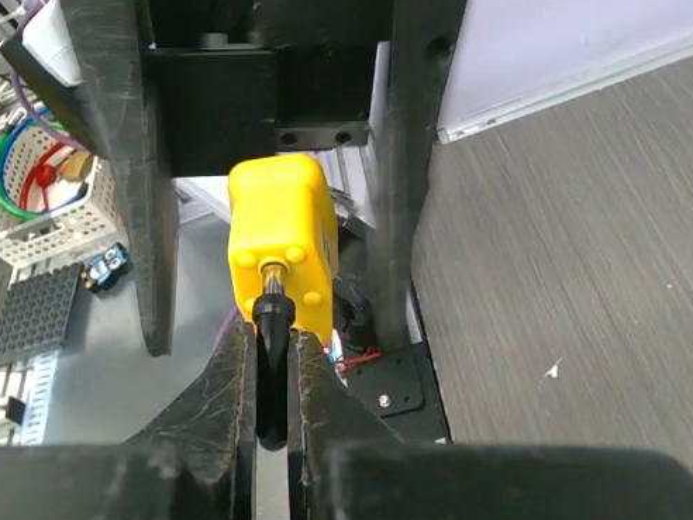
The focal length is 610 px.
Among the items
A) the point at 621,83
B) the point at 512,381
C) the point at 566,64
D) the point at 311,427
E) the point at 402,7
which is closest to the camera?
the point at 311,427

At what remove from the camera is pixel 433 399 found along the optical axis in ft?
1.865

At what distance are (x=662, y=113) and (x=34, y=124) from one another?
0.922 meters

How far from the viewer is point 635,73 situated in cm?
71.7

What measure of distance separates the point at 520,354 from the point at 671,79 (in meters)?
0.364

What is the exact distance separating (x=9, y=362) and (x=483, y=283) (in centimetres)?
61.5

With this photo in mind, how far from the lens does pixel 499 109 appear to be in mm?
779

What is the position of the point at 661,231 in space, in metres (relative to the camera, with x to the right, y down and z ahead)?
(0.290, -0.026, 0.593)

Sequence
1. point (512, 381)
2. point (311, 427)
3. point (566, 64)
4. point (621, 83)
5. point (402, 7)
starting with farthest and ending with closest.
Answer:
1. point (566, 64)
2. point (621, 83)
3. point (512, 381)
4. point (402, 7)
5. point (311, 427)

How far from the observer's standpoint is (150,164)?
15.7 cm

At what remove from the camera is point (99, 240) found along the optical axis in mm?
854

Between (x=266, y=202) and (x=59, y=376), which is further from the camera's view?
(x=59, y=376)

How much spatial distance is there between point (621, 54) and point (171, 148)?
0.760 meters

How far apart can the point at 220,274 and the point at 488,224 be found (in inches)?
12.73

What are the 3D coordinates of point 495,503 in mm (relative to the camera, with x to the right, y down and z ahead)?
(8, 13, 33)

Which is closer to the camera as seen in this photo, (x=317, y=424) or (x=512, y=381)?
(x=317, y=424)

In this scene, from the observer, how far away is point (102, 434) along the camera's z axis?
664 mm

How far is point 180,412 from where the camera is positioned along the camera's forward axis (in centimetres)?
8.8

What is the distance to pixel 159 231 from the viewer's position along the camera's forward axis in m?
0.168

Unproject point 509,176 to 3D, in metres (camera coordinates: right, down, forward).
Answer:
(0.177, -0.091, 0.692)

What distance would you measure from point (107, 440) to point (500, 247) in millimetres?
477

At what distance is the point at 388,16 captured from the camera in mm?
165

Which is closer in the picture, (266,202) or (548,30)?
(266,202)
